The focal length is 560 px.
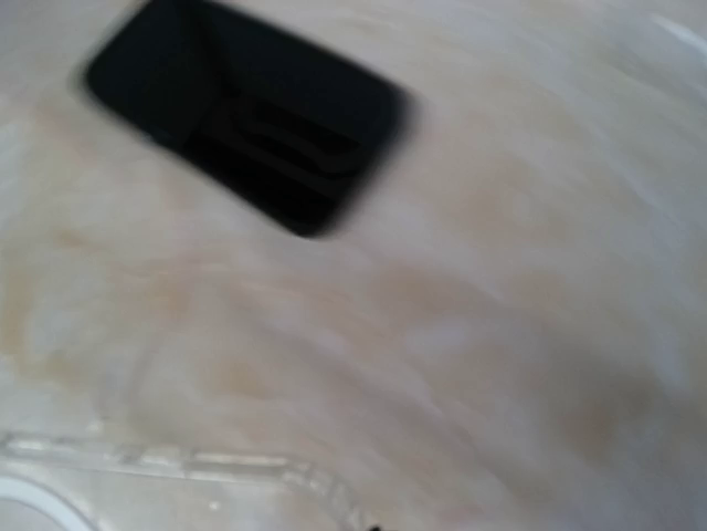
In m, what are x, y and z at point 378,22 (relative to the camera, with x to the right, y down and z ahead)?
(0.014, -0.114, 0.251)

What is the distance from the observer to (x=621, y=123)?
0.222 metres

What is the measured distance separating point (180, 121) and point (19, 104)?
108 millimetres

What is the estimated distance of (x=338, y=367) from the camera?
0.207 meters

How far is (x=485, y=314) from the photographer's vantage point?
20.6cm

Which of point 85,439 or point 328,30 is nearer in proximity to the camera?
point 85,439

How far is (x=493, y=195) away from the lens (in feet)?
0.719

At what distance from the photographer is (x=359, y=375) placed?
0.205 m

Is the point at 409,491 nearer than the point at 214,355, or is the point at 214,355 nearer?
the point at 409,491

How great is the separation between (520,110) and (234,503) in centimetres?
19.4

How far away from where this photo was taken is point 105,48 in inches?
10.22

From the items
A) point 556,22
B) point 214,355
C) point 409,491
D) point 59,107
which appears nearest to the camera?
point 409,491

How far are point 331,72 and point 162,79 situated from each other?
79 millimetres

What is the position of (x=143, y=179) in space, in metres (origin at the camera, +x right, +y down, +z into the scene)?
(-0.091, -0.038, 0.241)

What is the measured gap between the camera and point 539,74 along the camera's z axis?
0.233m

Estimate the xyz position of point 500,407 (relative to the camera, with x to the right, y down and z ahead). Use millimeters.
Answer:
(55, 51, 195)

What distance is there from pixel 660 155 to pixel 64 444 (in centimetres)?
27.3

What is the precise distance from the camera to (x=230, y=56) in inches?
9.55

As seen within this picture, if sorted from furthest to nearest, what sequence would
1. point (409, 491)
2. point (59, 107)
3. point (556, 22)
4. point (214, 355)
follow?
point (59, 107), point (556, 22), point (214, 355), point (409, 491)

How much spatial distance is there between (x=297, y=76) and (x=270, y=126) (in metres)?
0.026

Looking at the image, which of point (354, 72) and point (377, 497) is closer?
point (377, 497)

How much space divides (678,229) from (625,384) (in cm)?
6.7

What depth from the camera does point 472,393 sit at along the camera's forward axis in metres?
0.198
